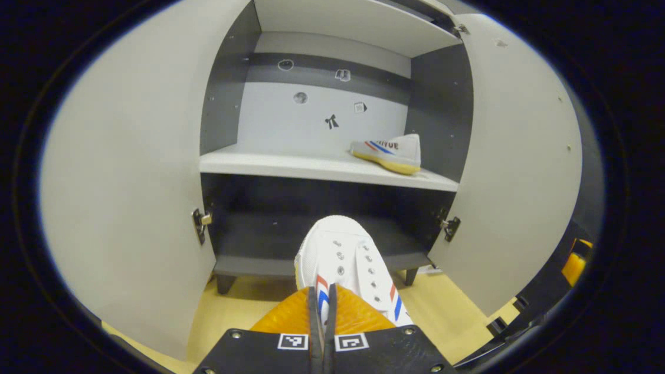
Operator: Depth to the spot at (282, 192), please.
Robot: 512 millimeters
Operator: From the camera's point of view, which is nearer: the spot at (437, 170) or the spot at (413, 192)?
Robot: the spot at (437, 170)
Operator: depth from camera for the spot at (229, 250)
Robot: 339 millimeters
